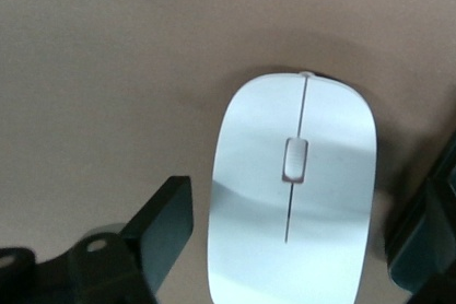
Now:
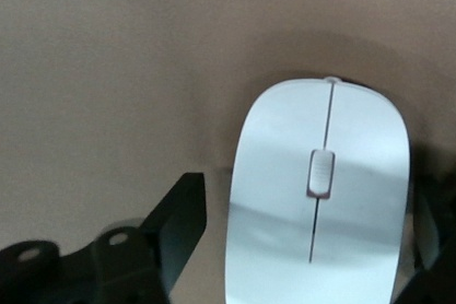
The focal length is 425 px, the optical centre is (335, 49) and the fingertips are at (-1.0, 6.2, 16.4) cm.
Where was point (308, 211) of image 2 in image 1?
[284, 194]
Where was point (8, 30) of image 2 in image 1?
[3, 28]
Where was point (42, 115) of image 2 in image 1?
[35, 109]
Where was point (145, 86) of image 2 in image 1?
[134, 81]
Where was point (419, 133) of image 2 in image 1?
[386, 123]
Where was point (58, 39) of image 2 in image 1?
[51, 37]
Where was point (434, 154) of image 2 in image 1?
[400, 142]
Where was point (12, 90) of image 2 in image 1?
[7, 85]
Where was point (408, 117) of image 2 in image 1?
[376, 109]
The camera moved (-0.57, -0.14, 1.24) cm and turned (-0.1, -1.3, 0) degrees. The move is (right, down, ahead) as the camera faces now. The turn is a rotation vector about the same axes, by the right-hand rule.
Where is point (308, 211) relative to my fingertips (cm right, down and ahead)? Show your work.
In image 1: (284, 194)
Lens distortion: small
With the camera's turn undone = (284, 194) rotated by (0.1, 1.3, 0) degrees = (294, 193)
Shift in y = 193 - 211 = -18 px
Pixels from centre = 193 - 49 = 144 px
Depth = (focal length * move down - pixels from centre * move ahead) / shift = (425 * (-0.14) - 144 * 1.24) / (-18) = (-59.5 - 178.56) / (-18) = -238.06 / (-18) = 13.2 cm
Right of the camera = (x - centre x) * depth / focal length = (308 - 335) * 13.2 / 425 = -0.8 cm
Down from the camera = (y - centre y) * depth / focal length = (211 - 49) * 13.2 / 425 = 5.0 cm
Offset = (right, down, depth) - fingertips = (-0.8, 5.0, 13.2) - (-1.0, 6.2, 16.4) = (0.2, -1.2, -3.2) cm
Is that point where the fingertips would close? maybe
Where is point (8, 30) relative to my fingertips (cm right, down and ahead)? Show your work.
In image 1: (3, 28)
Lens distortion: small
With the camera's turn undone = (3, 28) rotated by (0.1, 1.3, 0) degrees = (18, 28)
Shift in x = 18 - 8 = 10 px
Pixels from centre = 18 - 335 = -317 px
Depth = (focal length * move right - pixels from centre * move ahead) / shift = (425 * (-0.57) - (-317) * 1.24) / 10 = (-242.25 - (-393.08)) / 10 = 150.83 / 10 = 15.1 cm
Right of the camera ~ -11.8 cm
Down from the camera ~ -0.7 cm
Offset = (right, down, depth) - fingertips = (-11.8, -0.7, 15.1) - (-1.0, 6.2, 16.4) = (-10.8, -6.9, -1.3) cm
Is that point where the fingertips would close? no
